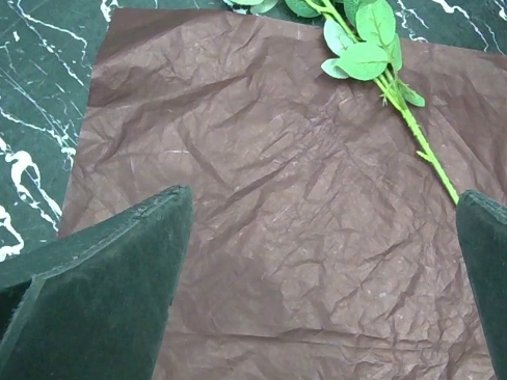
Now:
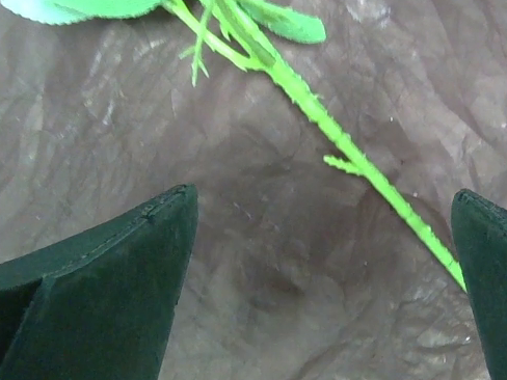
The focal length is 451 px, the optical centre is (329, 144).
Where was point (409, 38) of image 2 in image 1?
[453, 115]
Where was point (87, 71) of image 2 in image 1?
[328, 99]
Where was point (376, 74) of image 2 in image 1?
[439, 126]
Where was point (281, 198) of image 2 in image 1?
[393, 167]
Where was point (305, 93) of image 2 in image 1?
[414, 123]
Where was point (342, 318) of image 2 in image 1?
[410, 228]
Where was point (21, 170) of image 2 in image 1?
[291, 131]
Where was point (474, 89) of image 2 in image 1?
[477, 141]
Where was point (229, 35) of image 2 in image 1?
[389, 97]
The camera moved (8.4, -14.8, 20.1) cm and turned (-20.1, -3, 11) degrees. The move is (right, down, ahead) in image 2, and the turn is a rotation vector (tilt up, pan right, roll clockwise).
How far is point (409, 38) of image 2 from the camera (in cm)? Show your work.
Same point in image 1: (453, 115)
Lens distortion: small
With the camera's turn undone = (453, 115) rotated by (20.1, 3, -11) degrees = (468, -85)
Parallax in y = -85 − 38 = -123 px
Pixels from centre = -85 − 144 = -229 px
Depth = (focal length × move down − pixels from centre × move ahead) / parallax = (451 × (-14.8) − (-229) × 20.1) / (-123) = (-6674.8 − (-4602.9)) / (-123) = -2071.9 / (-123) = 16.8 cm
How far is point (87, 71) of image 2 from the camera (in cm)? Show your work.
Same point in image 1: (328, 99)
Lens distortion: small
With the camera's turn undone = (328, 99) rotated by (20.1, 3, -11) degrees = (327, -74)
Parallax in x = 327 − 87 = 240 px
Pixels from centre = 327 − 329 = -2 px
Depth = (focal length × move right − pixels from centre × move ahead) / parallax = (451 × 8.4 − (-2) × 20.1) / 240 = (3788.4 − (-40.2)) / 240 = 3828.6 / 240 = 16.0 cm
